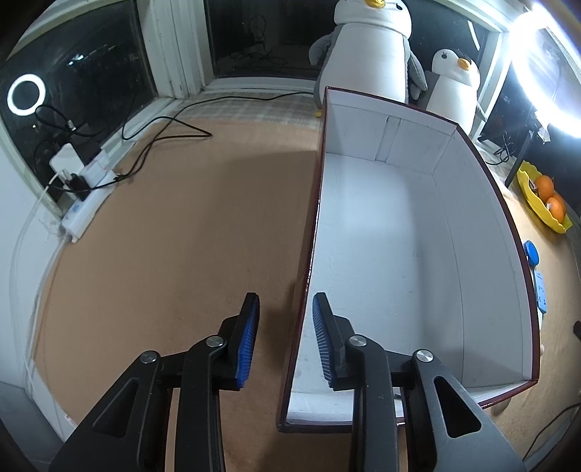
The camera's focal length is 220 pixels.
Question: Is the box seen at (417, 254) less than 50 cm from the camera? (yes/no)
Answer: Yes

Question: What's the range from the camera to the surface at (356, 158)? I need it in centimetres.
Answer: Around 29.7 cm.

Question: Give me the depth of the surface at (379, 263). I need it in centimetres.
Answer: That's 21.3 cm.

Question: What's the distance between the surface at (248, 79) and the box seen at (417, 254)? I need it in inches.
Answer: Straight line: 20.7 in.

